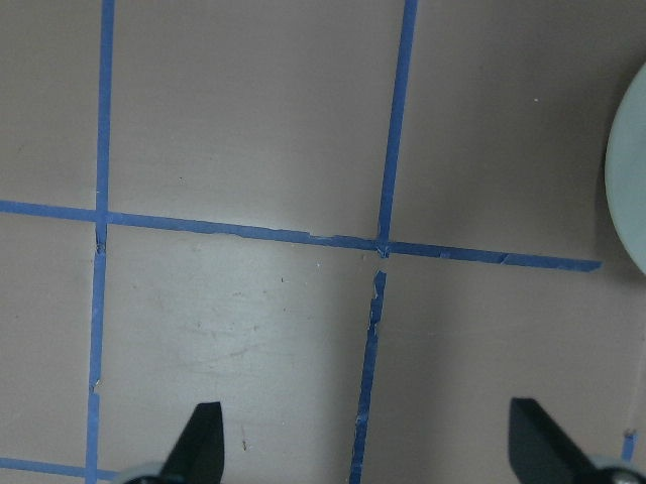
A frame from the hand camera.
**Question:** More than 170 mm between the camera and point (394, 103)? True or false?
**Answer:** true

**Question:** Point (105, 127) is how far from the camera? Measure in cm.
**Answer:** approx. 38.3 cm

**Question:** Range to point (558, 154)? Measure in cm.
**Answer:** approx. 37.9 cm

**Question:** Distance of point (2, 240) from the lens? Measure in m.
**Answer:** approx. 0.398 m

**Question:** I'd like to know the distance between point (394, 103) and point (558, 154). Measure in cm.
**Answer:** approx. 14.0 cm

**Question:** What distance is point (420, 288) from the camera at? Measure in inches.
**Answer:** approx. 15.6 in

